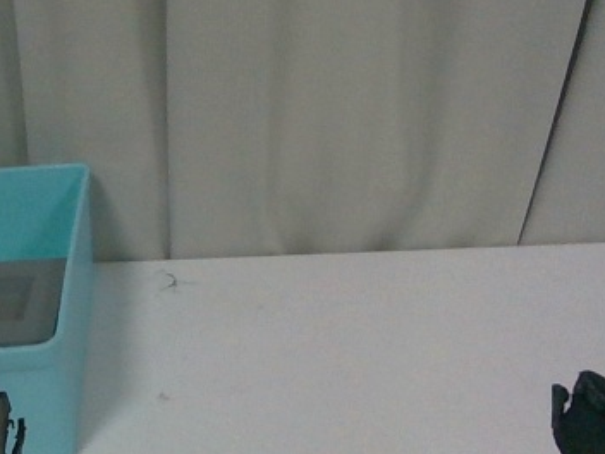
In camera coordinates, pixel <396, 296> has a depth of 58.4 cm.
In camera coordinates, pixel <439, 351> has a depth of 52.6 cm.
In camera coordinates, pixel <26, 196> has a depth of 54.0 cm.
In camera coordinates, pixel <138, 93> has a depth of 52.6 cm.
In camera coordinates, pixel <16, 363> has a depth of 34.6 cm.
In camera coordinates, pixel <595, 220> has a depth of 65.9 cm.
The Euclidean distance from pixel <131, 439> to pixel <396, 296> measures 25.5 cm.
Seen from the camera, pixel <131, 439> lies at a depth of 42.7 cm.
